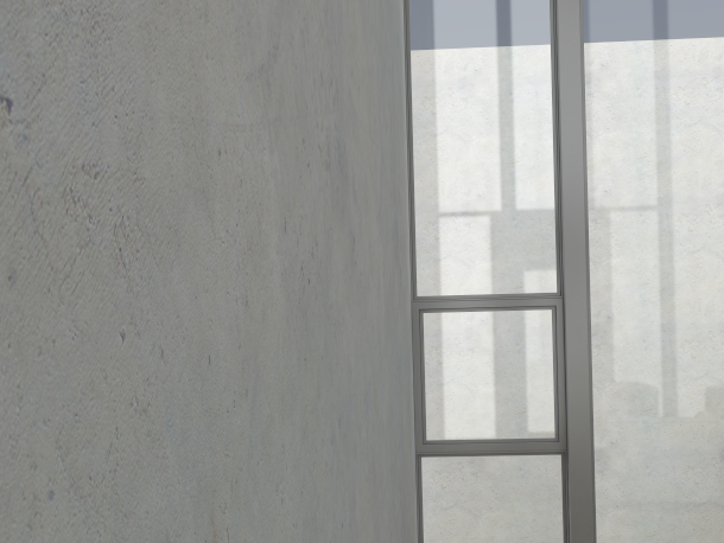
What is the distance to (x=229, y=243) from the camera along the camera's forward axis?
1.21 meters

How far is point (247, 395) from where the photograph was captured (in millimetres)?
1275

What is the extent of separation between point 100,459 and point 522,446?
4.91 m

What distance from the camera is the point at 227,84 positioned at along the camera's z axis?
123 centimetres

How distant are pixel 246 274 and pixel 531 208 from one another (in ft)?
14.5

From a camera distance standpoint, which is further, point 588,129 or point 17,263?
point 588,129

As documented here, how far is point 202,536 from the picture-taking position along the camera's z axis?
1.03 metres

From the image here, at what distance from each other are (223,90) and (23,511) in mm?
680

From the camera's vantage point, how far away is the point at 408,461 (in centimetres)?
487

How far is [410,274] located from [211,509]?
4462 mm

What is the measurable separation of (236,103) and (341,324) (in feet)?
3.51

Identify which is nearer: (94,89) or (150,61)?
(94,89)

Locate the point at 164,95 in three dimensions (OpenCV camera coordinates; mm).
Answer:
(-177, -158, 961)

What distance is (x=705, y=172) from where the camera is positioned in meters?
5.49

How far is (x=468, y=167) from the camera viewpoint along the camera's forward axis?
221 inches

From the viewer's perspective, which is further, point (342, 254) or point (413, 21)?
point (413, 21)

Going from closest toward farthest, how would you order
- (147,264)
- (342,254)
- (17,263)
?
1. (17,263)
2. (147,264)
3. (342,254)

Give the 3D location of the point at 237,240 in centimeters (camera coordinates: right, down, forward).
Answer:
(-15, -4, 125)

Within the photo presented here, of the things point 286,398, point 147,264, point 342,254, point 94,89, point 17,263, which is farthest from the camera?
point 342,254

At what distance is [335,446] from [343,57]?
0.95 m

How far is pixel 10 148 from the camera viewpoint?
627mm

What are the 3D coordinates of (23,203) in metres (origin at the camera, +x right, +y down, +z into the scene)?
(-0.20, -0.04, 0.64)

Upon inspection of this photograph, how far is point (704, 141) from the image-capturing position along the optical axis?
5495mm
